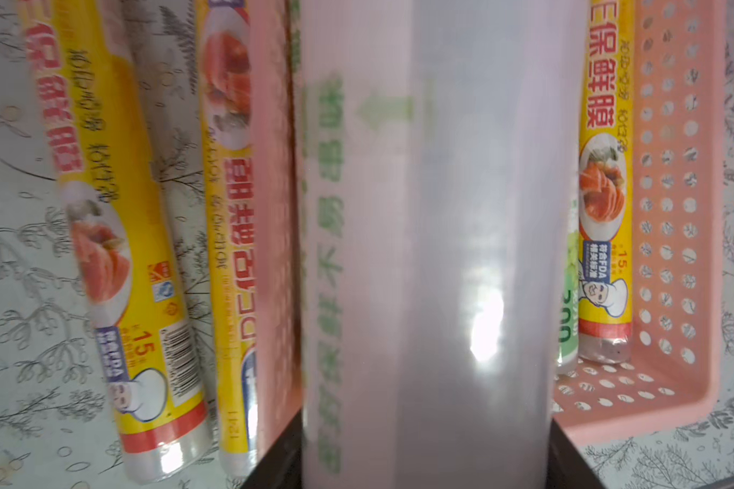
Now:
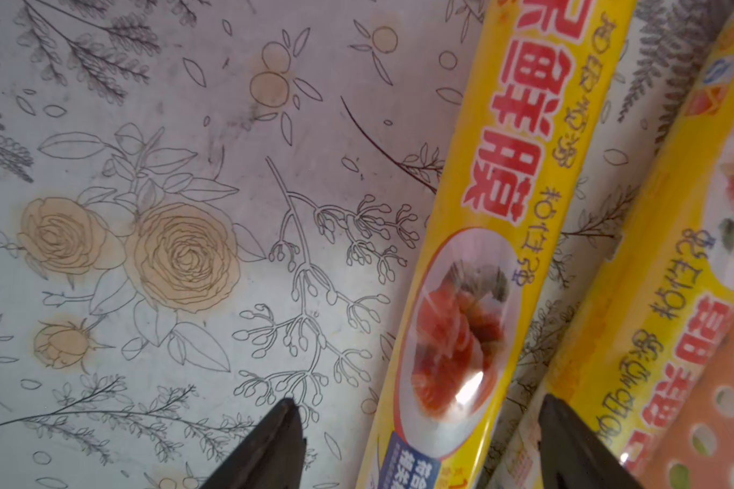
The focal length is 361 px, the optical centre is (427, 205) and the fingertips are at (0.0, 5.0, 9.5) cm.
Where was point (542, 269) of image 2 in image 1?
[128, 189]
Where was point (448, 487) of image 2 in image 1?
[133, 339]
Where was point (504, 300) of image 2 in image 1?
[101, 214]
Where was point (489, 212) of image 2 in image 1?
[63, 171]
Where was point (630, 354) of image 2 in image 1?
[213, 211]
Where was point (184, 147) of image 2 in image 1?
out of view
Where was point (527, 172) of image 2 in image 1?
[72, 142]
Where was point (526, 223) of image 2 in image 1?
[88, 167]
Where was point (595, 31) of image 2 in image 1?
[69, 59]
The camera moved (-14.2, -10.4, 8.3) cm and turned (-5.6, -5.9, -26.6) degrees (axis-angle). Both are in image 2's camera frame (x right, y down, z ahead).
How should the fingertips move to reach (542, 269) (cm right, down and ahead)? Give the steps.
In image 1: (128, 189)
Lens distortion: small
With the camera's turn undone = (128, 189) rotated by (5.6, 5.9, 26.6) degrees = (222, 38)
Parallax in x = 222 - 542 = -320 px
Pixels from centre = 222 - 427 = -205 px
Depth = (focal length * move right - pixels from centre * move ahead) / parallax = (361 * (-14.2) - (-205) * 8.3) / (-320) = (-5126.2 - (-1701.5)) / (-320) = -3424.7 / (-320) = 10.7 cm
Right of the camera = (x - centre x) * depth / focal length = (542 - 427) * 10.7 / 361 = 3.4 cm
Down from the camera = (y - centre y) * depth / focal length = (269 - 205) * 10.7 / 361 = 1.9 cm
From the fingertips = (right, down, depth) - fingertips = (3.4, 1.9, 10.7) - (0.0, 5.0, 9.5) = (3.4, -3.1, 1.2) cm
If I closed now, would that point be between the fingertips? no
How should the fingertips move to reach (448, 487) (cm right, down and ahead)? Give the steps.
In image 1: (133, 339)
Lens distortion: small
With the camera's turn undone = (133, 339) rotated by (5.6, 5.9, 26.6) degrees = (175, 170)
Parallax in y = 170 - 487 = -317 px
Pixels from centre = 170 - 205 = -35 px
Depth = (focal length * move down - pixels from centre * move ahead) / parallax = (361 * (-10.4) - (-35) * 8.3) / (-317) = (-3754.4 - (-290.5)) / (-317) = -3463.9 / (-317) = 10.9 cm
Right of the camera ≈ 0.7 cm
Down from the camera ≈ 8.0 cm
From the fingertips = (right, down, depth) - fingertips = (0.7, 8.0, 10.9) - (0.0, 5.0, 9.5) = (0.7, 3.0, 1.4) cm
If I closed now, would that point be between the fingertips? no
